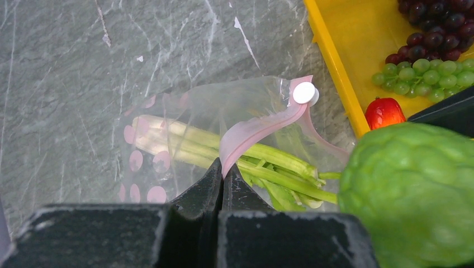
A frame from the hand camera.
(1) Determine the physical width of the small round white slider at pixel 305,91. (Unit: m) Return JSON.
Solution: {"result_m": 0.017}
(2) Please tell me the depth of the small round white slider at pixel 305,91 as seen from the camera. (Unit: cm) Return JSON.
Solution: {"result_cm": 16.3}
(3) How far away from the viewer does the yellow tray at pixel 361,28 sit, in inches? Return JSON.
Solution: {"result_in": 14.8}
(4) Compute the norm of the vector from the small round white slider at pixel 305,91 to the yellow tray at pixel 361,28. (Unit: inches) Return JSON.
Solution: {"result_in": 11.6}
